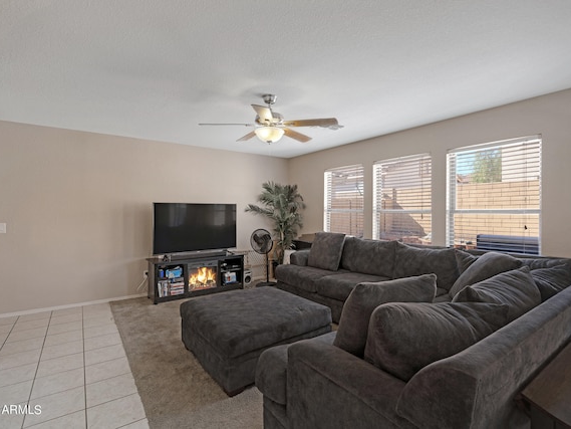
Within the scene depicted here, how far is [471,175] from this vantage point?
358 centimetres

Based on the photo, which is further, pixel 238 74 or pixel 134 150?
pixel 134 150

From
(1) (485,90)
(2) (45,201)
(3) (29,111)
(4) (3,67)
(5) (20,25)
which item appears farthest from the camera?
(2) (45,201)

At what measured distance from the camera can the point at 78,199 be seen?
4.28 m

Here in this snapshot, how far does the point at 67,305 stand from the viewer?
4190mm

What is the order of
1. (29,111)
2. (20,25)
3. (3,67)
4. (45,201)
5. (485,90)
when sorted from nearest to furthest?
(20,25) < (3,67) < (485,90) < (29,111) < (45,201)

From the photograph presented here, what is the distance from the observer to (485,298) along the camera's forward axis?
1313 millimetres

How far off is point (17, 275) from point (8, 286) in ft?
0.51

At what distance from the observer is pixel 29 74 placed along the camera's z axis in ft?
8.28

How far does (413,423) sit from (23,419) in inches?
97.9

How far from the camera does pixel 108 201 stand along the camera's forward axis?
4.49 metres

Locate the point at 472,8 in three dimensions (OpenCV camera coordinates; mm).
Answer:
(1097, -1208, 1690)

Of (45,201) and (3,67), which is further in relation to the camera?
(45,201)

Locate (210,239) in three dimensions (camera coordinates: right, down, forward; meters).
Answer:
(-1.27, 0.42, 4.97)

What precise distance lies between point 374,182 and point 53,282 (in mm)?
4914

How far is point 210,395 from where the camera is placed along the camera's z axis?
2.17m

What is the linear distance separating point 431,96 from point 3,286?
5595 millimetres

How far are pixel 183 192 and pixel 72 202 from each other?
155cm

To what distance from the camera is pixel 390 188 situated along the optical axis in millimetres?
4541

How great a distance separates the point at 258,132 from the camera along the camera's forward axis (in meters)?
2.90

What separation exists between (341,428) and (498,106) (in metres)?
3.70

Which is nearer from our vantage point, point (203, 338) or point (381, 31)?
point (381, 31)

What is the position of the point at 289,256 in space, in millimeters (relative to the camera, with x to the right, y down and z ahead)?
(73, 716, 4969)
